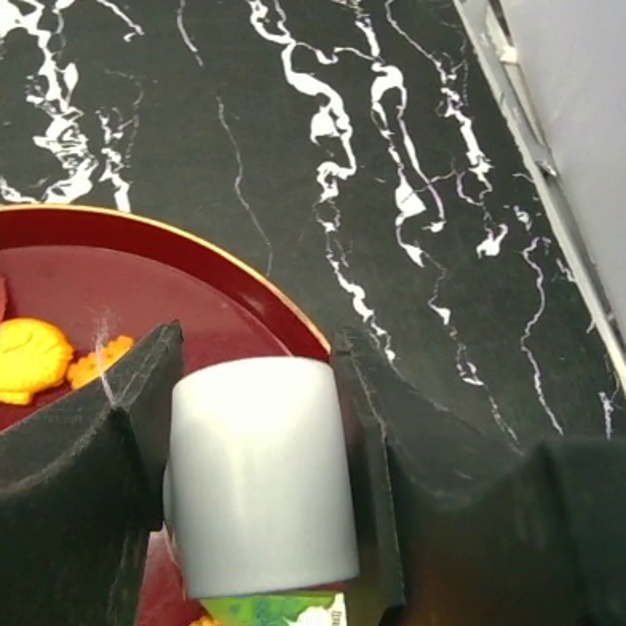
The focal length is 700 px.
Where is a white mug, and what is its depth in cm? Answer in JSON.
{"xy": [257, 507], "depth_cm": 10.2}
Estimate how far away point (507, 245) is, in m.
0.363
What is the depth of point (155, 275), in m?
0.332
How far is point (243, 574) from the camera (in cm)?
9.9
